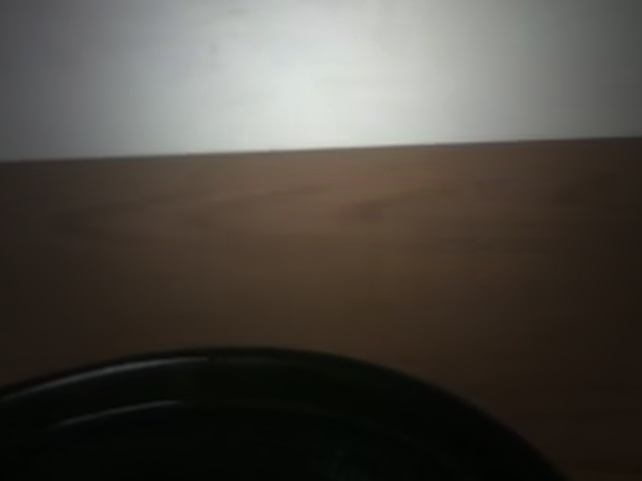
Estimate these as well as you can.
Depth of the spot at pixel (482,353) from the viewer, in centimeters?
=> It's roughly 38.9 cm from the lens.
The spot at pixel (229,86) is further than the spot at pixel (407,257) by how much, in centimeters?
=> About 13.8 cm further away.
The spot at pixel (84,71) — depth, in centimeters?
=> 63.5 cm or so.
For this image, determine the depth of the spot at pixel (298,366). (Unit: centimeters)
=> Approximately 37.4 cm.
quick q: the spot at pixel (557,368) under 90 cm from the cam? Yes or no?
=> yes
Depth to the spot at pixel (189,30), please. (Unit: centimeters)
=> About 60.2 cm.
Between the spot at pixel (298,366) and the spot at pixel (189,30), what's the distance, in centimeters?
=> It's about 31.0 cm.
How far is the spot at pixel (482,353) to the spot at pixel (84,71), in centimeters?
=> 38.0 cm or so.
